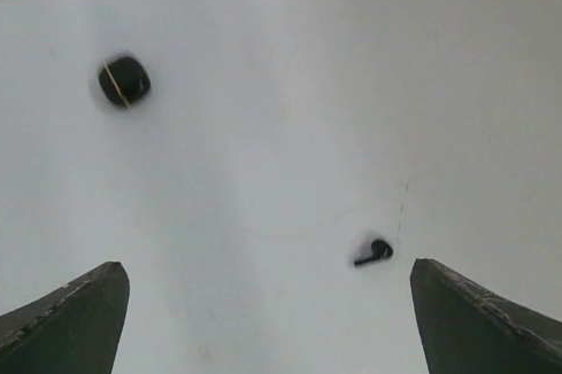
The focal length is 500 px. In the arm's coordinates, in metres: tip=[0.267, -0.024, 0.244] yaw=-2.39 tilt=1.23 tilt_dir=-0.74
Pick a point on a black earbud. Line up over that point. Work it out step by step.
Black earbud: pixel (383, 252)
Going straight down, the gripper lands at: (338, 342)
Gap right in the image ~ 0.037 m
Gap up in the image ~ 0.065 m
Image right, in the arm's axes = (cos(yaw), sin(yaw)) = (cos(-2.39), sin(-2.39)) = (-0.731, -0.683)
Image up, in the arm's axes = (-sin(yaw), cos(yaw)) = (0.683, -0.731)
Move = gap right * image right + gap up * image up = 0.037 * (-0.731, -0.683) + 0.065 * (0.683, -0.731) = (0.017, -0.073) m
New position = tip + move = (0.267, -0.024) + (0.017, -0.073) = (0.284, -0.097) m
Distance to move = sqrt(0.017**2 + (-0.073)**2) = 0.075 m
Lined up before moving (within 0.02 m)? 0.075 >= 0.02, so no
